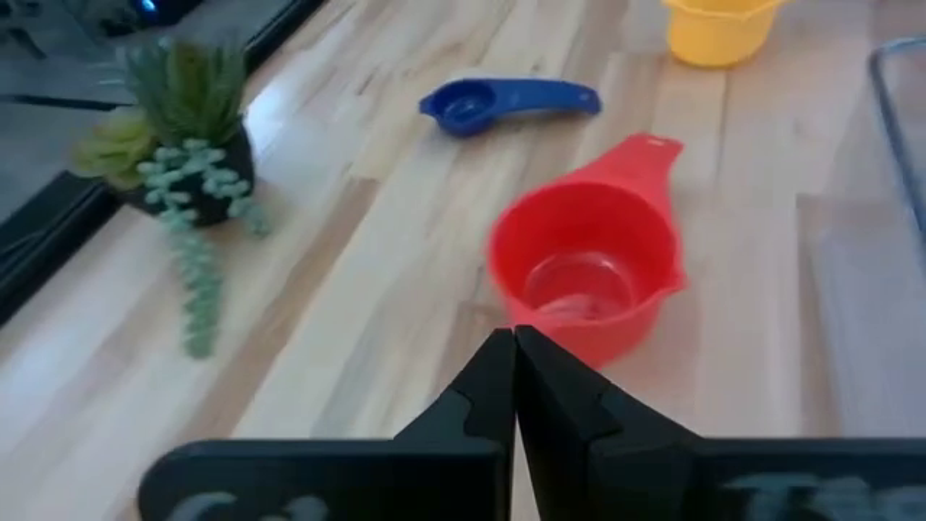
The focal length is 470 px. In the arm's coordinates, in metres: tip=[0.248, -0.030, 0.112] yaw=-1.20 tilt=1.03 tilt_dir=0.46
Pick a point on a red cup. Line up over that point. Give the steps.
Red cup: at (588, 282)
Spot straight below the gripper: (534, 484)
Offset right in the image: about 0.036 m
Offset up in the image: about 0.092 m
Image right, in the arm's axes = (cos(yaw), sin(yaw)) = (cos(-1.20), sin(-1.20)) = (0.362, -0.932)
Image up, in the arm's axes = (-sin(yaw), cos(yaw)) = (0.932, 0.362)
Move = offset right * image right + offset up * image up = 0.036 * (0.362, -0.932) + 0.092 * (0.932, 0.362) = (0.099, 0.000) m
Goal = tip + move = (0.248, -0.030) + (0.099, 0.000) = (0.347, -0.030) m
Length of the move = sqrt(0.099^2 + 0.000^2) = 0.099 m
Lined up before moving (within 0.02 m)? 0.099 >= 0.02, so no
